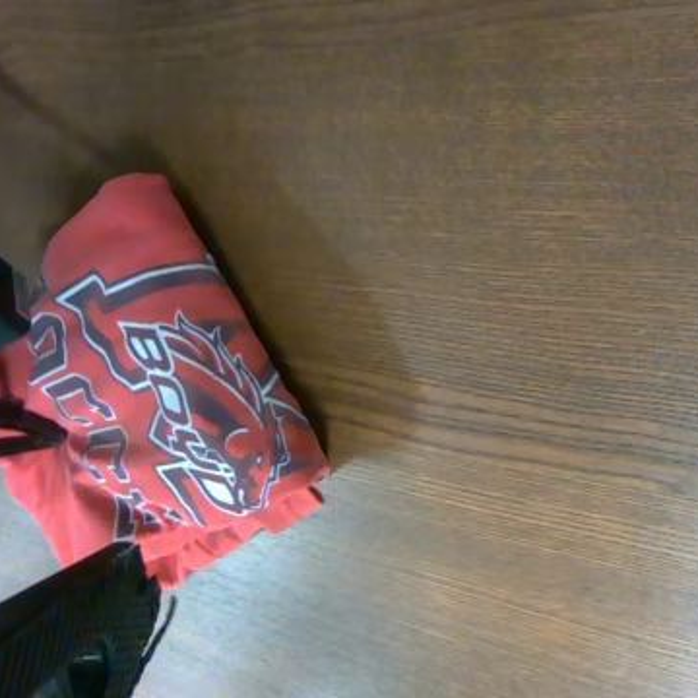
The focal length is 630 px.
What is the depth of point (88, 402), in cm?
29.7
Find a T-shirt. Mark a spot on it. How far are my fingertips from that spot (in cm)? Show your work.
Where the fingertips would meet: pixel (439, 577), depth ≈ 9.5 cm
T-shirt: pixel (185, 466), depth ≈ 28.2 cm
Ahead = object depth − fingertip depth = 28.2 − 9.5 = 18.7 cm
Right of the fingertips ≈ -11.4 cm
Down from the fingertips ≈ 1.9 cm
Distance = √(ahead² + right² + down²) = √(18.7² + (-11.4)² + 1.9²) = 22.0 cm
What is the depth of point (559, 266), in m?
0.241
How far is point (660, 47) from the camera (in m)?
0.208
